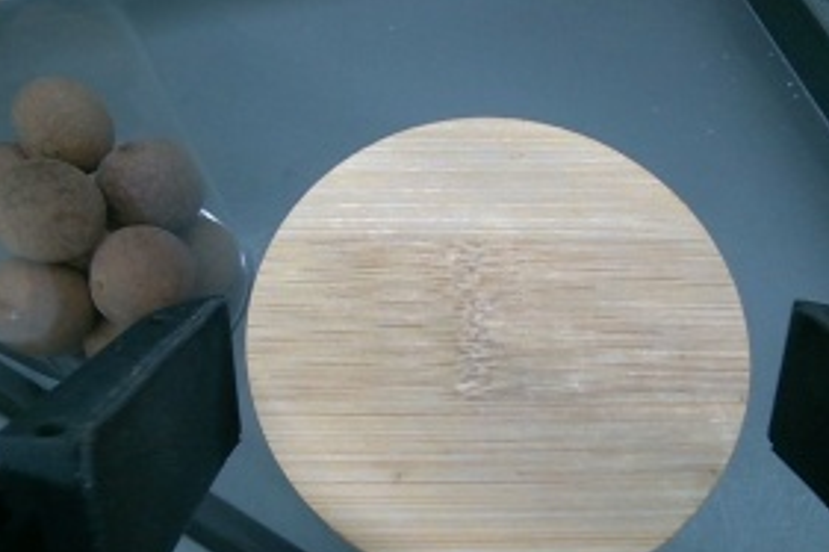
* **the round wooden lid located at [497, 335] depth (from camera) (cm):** 9
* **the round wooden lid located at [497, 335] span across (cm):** 7
